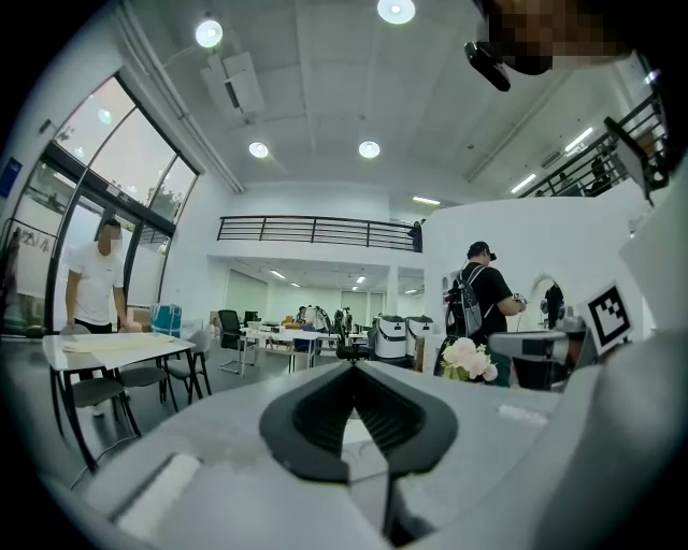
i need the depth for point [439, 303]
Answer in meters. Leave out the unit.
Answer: 3.2
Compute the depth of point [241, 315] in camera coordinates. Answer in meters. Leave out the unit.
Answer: 5.5
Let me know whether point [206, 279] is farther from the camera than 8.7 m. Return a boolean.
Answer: false
